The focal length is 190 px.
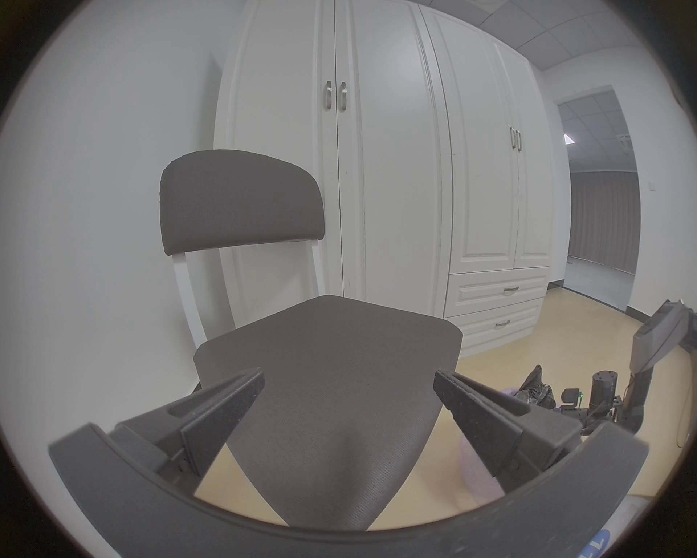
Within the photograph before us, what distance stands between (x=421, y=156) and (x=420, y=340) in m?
0.577

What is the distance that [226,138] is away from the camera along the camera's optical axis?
1.434 ft

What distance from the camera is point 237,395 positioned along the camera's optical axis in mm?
66

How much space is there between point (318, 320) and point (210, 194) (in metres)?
0.319

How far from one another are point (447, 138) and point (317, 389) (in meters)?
0.803

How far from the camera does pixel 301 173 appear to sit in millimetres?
443

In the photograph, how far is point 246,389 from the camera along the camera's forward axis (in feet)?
0.241

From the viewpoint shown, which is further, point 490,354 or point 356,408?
point 490,354

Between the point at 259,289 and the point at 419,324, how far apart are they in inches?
19.38

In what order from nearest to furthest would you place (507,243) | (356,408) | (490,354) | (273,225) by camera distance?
1. (356,408)
2. (273,225)
3. (507,243)
4. (490,354)

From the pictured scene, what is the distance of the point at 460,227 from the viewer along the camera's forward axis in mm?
616

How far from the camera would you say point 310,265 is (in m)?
0.534

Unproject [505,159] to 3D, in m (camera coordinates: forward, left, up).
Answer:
(0.558, -0.661, 0.506)

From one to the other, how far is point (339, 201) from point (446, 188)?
37.6 cm

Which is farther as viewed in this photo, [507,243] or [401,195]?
[507,243]

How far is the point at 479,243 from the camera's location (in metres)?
0.644

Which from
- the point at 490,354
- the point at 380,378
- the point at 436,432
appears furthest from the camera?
the point at 490,354

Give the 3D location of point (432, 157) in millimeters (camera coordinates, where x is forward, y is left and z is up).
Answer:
(535, -285, 412)

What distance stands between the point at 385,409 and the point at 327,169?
0.586 metres

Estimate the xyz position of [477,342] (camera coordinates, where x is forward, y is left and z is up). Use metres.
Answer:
(0.785, -0.636, -0.310)

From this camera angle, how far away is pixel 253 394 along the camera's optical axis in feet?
0.258

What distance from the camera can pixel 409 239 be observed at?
1.985 feet

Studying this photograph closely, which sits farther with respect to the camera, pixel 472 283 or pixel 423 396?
pixel 472 283
